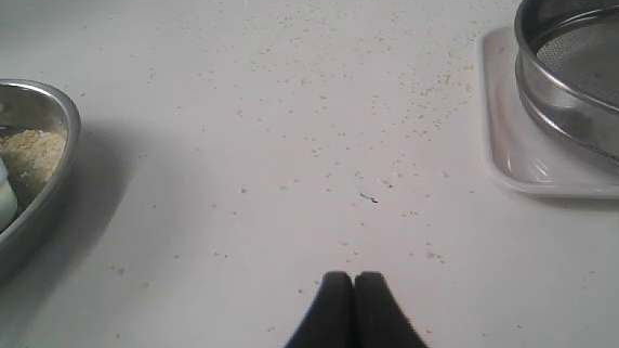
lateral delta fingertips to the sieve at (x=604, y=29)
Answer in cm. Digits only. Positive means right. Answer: +19.6
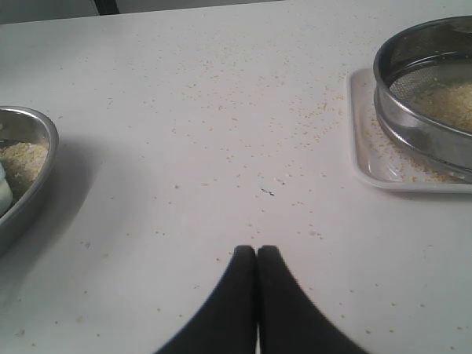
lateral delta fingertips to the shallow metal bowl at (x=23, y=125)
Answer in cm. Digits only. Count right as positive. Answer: -22.9
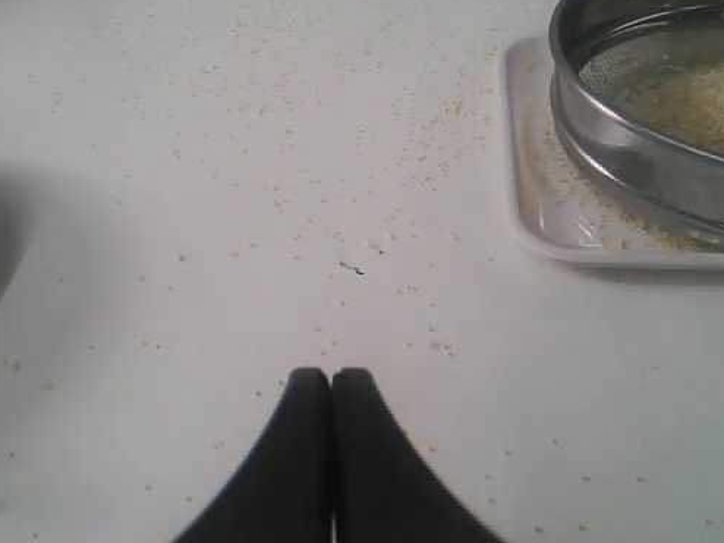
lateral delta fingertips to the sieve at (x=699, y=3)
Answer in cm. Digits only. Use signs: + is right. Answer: +21.5
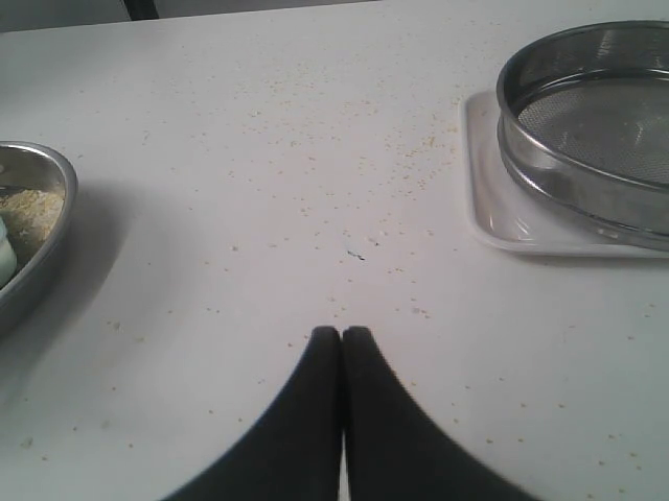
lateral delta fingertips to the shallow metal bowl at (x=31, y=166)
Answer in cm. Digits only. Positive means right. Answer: -22.9
